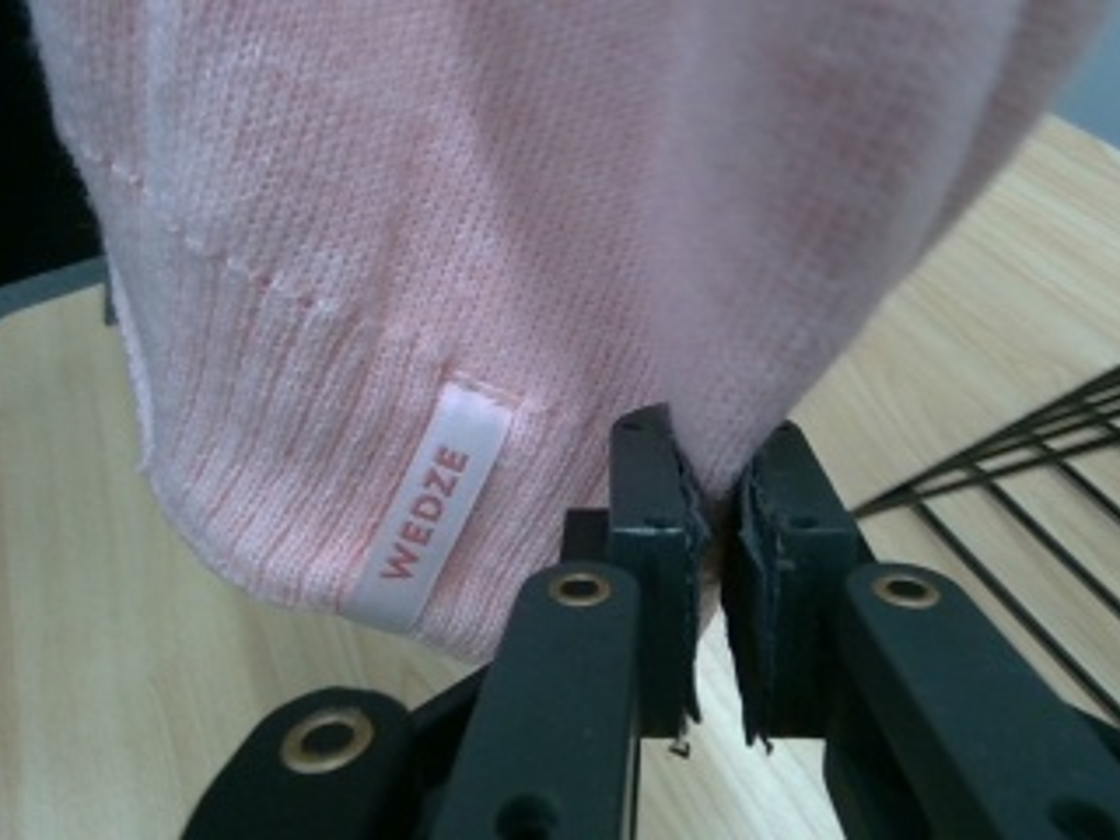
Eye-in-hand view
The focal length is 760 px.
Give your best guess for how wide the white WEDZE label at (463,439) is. 1.2 centimetres
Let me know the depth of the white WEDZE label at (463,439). 12.2 centimetres
